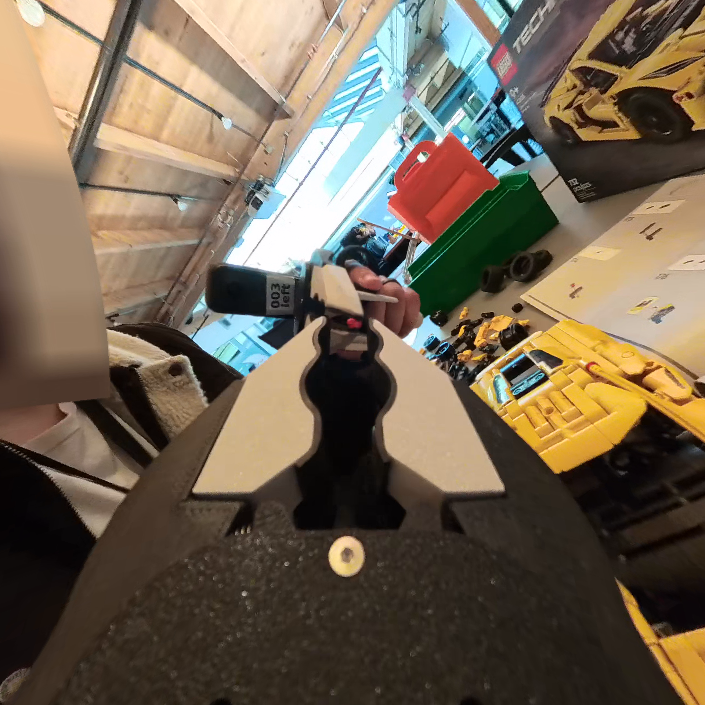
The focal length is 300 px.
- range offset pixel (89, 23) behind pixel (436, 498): 206.7 centimetres
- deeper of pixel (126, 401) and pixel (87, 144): pixel (87, 144)
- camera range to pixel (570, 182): 46.5 centimetres
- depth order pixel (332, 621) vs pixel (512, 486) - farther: pixel (512, 486)
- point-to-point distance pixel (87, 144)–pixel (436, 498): 343.0 centimetres
